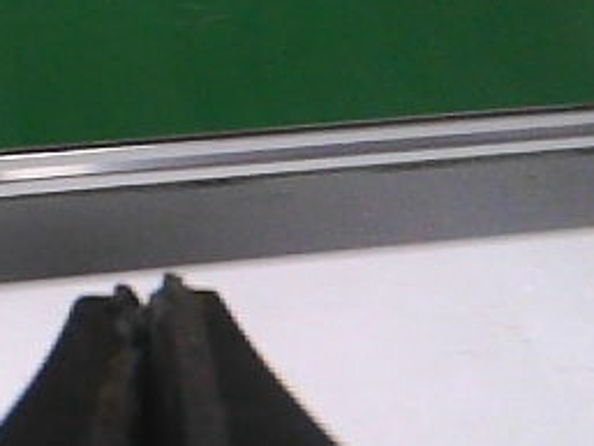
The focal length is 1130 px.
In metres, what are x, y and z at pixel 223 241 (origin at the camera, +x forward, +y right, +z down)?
(0.444, -0.029, 0.007)

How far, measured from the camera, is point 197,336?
0.107 metres

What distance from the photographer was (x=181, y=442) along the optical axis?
9.3 cm

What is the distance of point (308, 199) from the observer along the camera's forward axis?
1.525 feet

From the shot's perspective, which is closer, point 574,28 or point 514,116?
point 514,116

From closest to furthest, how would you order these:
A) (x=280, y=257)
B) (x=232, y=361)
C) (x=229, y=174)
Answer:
(x=232, y=361) → (x=229, y=174) → (x=280, y=257)

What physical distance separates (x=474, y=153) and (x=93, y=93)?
5.50 inches

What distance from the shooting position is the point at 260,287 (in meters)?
0.433

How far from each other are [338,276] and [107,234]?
0.090 metres

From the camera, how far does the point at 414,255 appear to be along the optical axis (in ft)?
1.494

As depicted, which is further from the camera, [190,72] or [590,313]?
[590,313]

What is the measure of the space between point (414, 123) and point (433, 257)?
0.071 meters

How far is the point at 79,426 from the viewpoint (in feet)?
0.298

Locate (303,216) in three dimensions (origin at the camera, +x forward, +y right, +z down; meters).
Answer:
(0.459, 0.003, -0.003)

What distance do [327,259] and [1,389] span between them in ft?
0.441

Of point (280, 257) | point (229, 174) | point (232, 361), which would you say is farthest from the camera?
point (280, 257)

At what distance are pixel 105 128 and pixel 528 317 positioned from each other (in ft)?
0.578

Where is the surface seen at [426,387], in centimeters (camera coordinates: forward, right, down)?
(41.8, 4.4, 5.7)

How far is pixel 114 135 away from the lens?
0.375 m

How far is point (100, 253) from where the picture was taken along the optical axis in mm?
430

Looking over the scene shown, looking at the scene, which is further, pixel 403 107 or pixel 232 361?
pixel 403 107

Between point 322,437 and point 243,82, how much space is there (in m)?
0.318

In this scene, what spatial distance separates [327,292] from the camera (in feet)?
1.432
